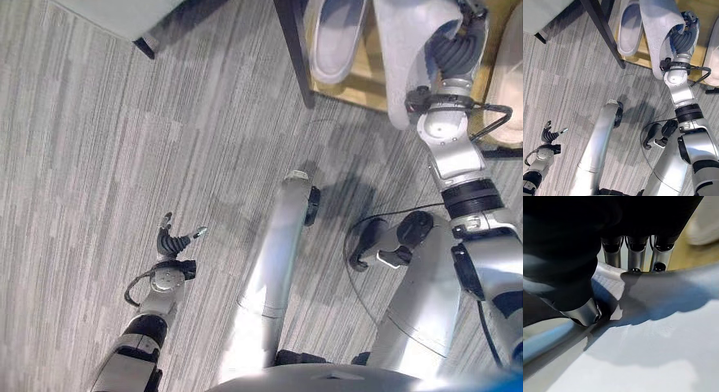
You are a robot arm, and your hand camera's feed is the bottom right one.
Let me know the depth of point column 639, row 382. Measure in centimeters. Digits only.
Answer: 6.2
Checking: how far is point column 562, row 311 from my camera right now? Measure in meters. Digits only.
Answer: 0.079
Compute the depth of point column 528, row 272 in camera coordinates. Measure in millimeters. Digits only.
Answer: 53
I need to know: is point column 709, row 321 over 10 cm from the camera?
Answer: Nope
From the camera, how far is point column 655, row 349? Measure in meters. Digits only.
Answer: 0.073
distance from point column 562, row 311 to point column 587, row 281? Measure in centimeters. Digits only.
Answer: 2.6
